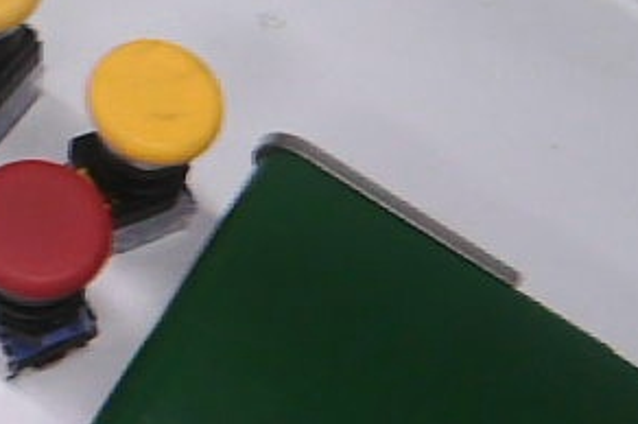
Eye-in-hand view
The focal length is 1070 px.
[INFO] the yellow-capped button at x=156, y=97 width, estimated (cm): 4
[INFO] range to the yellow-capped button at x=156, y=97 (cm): 29
